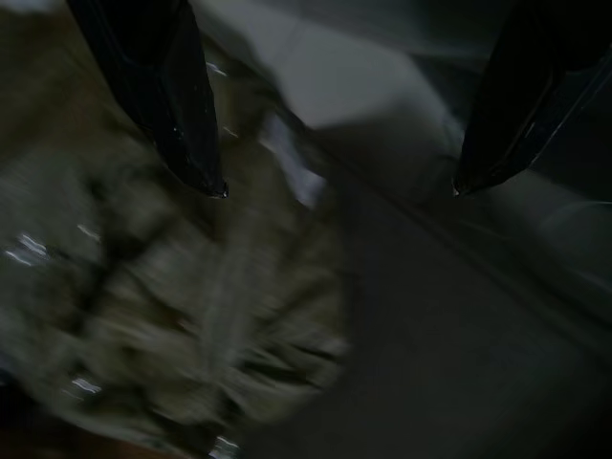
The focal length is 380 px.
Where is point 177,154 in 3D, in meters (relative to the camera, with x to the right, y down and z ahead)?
(-0.030, -0.019, 0.087)

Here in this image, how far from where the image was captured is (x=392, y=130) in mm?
765

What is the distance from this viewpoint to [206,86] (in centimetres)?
8.2

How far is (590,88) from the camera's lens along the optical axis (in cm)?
6.9

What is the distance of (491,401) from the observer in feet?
1.619

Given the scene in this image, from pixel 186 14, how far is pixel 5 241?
0.430m

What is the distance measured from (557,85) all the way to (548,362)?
525 millimetres

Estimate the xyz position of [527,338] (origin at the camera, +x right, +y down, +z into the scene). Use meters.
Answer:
(0.291, 0.134, 0.496)

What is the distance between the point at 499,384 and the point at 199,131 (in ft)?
1.772

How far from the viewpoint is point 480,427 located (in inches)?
19.39

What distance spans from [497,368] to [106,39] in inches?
22.09

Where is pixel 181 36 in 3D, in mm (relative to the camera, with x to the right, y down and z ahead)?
(-24, -38, 70)

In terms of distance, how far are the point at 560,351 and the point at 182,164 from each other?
1.806ft

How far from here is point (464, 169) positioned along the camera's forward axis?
103mm

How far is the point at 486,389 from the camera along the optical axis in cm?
49.7

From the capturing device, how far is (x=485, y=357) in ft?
1.656

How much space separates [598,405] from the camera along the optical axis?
0.442 meters
